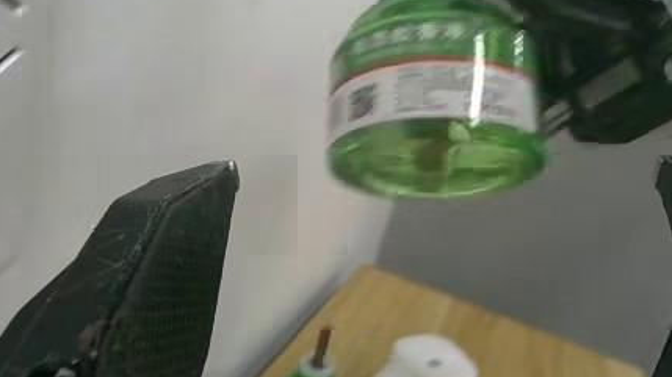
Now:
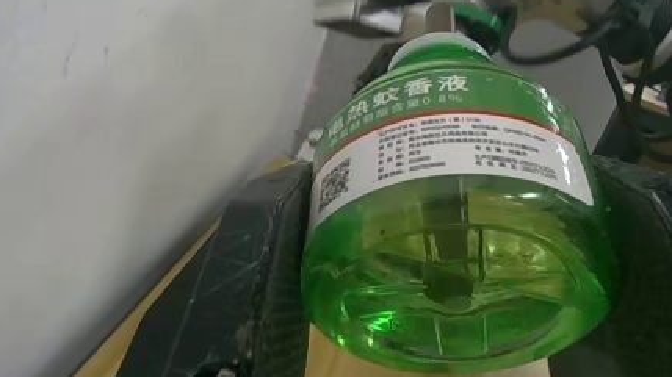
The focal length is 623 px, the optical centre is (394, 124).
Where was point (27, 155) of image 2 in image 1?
hidden
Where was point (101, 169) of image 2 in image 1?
hidden
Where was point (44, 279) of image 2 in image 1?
out of view
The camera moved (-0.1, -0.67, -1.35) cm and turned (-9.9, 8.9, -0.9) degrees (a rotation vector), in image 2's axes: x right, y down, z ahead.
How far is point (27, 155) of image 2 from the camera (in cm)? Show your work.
Same point in image 1: hidden, so can't triangulate
Depth by eye ≈ 23.9 cm
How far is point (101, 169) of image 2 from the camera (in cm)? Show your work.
Same point in image 1: hidden, so can't triangulate
Depth by eye ≈ 29.9 cm
